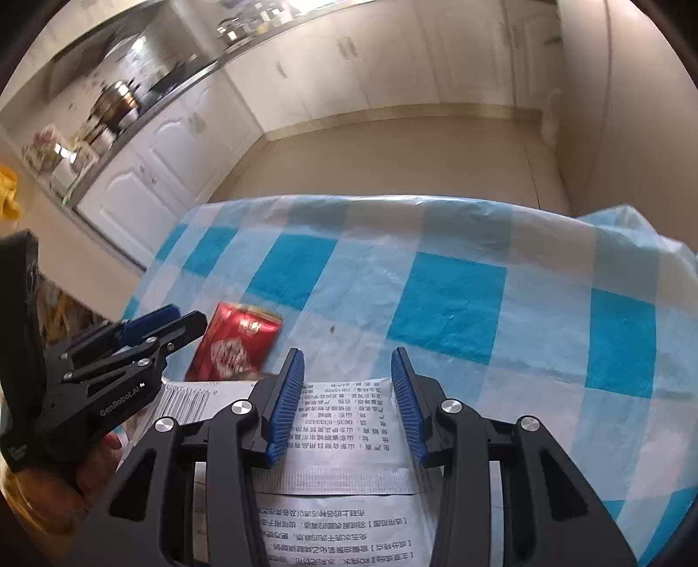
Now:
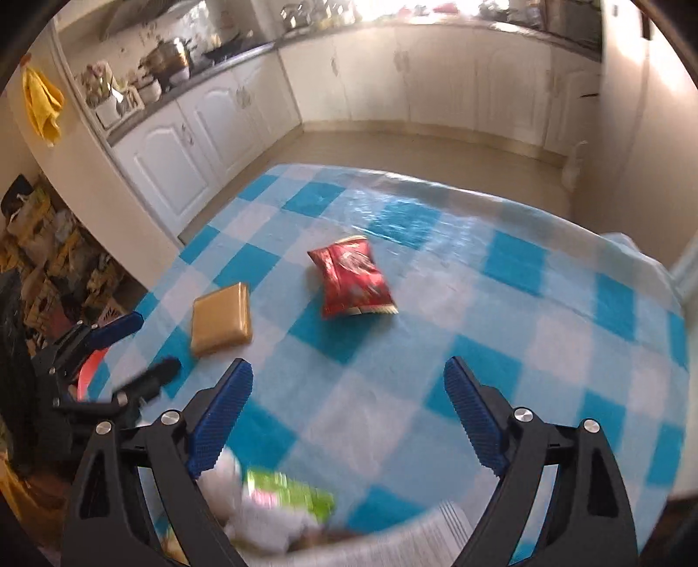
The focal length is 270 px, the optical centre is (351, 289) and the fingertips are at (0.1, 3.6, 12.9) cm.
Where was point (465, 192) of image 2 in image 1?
[377, 200]
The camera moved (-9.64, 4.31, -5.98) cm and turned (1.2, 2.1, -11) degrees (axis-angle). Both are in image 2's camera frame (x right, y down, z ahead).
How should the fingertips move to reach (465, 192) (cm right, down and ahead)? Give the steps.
Match in image 1: (377, 200)
Lens distortion: too large to triangulate
Estimated depth ≈ 24.2 cm
Right of the camera ≈ 11.5 cm
Down from the camera ≈ -9.8 cm
Offset = (right, down, depth) − fingertips = (11.5, -9.8, 24.2) − (0.1, 3.6, 12.9) = (11.4, -13.4, 11.3) cm
Would the fingertips close on that exact spot? no
